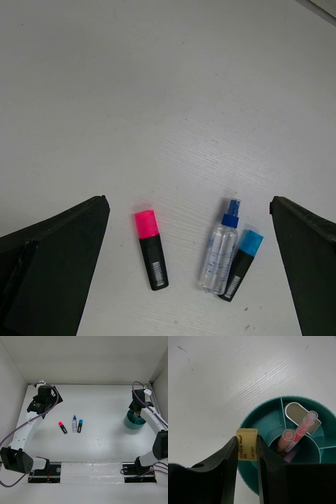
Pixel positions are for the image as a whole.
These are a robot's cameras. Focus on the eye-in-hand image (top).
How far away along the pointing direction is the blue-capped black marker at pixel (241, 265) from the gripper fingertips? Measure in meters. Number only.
0.061
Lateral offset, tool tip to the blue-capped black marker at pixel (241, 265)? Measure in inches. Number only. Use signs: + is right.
2.6
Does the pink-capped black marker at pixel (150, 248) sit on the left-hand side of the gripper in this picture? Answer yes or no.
Yes.
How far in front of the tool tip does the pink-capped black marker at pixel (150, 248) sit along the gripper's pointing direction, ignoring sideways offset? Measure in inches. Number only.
2.5
